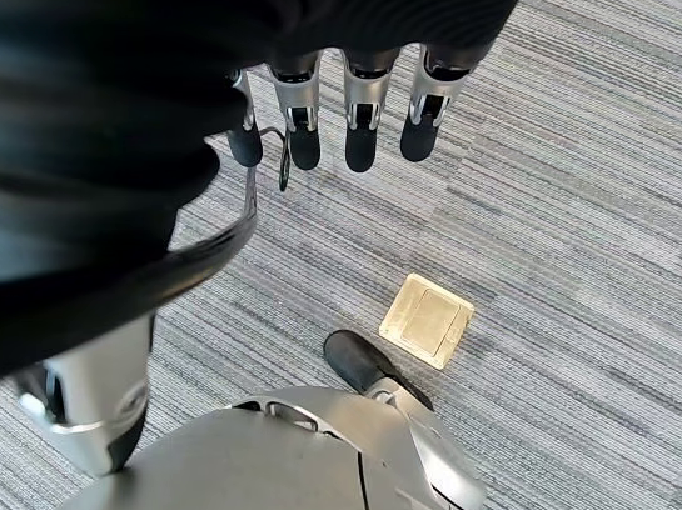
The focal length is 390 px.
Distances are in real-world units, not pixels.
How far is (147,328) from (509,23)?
2.385 feet

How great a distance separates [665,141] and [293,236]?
0.546m

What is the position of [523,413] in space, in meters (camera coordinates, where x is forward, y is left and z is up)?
(0.550, -0.248, -0.215)

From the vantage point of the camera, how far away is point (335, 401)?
0.750 ft

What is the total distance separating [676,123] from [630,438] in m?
0.444

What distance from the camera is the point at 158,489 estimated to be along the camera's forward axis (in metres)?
0.110

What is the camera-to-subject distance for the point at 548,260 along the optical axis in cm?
56.9

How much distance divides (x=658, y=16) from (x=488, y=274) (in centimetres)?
46.4

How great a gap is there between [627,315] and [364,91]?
57.1 centimetres

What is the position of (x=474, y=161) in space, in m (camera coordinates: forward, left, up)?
(0.588, -0.195, 0.136)

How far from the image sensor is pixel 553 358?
1.821 feet

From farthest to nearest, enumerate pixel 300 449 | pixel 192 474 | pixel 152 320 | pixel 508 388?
1. pixel 508 388
2. pixel 300 449
3. pixel 192 474
4. pixel 152 320

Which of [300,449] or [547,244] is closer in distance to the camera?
[300,449]

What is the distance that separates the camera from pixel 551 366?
55.4cm

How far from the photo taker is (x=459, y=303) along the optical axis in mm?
553

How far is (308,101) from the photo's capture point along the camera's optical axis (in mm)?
157

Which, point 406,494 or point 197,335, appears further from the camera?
point 197,335

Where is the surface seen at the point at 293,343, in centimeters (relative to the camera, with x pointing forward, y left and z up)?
(56.4, 6.9, -12.7)

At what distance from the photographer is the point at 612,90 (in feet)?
1.946

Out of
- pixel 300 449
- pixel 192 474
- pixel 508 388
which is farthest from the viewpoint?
pixel 508 388

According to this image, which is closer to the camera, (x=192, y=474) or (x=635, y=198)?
(x=192, y=474)

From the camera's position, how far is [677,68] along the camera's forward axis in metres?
0.592

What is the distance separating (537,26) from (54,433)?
0.752 meters
